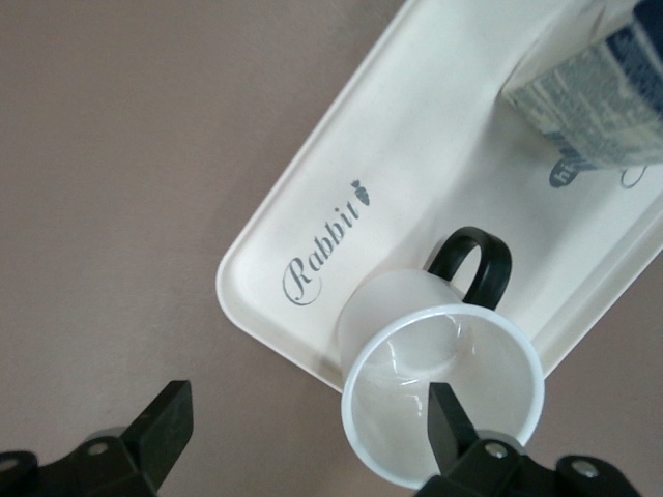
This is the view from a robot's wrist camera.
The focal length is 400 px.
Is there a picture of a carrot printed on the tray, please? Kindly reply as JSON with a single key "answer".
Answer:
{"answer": "yes"}
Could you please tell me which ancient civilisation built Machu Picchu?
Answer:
The Inca civilisation
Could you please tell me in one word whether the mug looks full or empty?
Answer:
Empty
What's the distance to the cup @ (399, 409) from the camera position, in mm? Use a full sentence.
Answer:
The camera sees the cup @ (399, 409) at a depth of 249 mm.
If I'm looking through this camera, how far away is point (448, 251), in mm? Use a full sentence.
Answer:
In camera coordinates, point (448, 251) has a depth of 238 mm.
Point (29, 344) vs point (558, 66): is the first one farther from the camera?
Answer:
yep
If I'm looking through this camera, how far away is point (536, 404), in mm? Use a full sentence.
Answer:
The z-distance from the camera to point (536, 404) is 189 mm.
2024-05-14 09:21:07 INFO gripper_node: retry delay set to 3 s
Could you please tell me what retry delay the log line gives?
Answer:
3 s
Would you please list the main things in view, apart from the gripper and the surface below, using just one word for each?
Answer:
Mug, tray, carton
